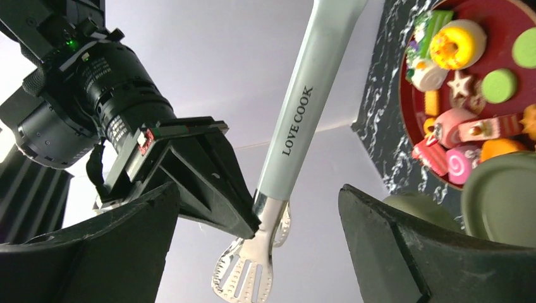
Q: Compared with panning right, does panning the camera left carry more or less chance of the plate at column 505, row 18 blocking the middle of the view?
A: Less.
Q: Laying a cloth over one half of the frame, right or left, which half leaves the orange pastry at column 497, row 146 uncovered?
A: Left.
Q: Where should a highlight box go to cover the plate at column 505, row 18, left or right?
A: Right.
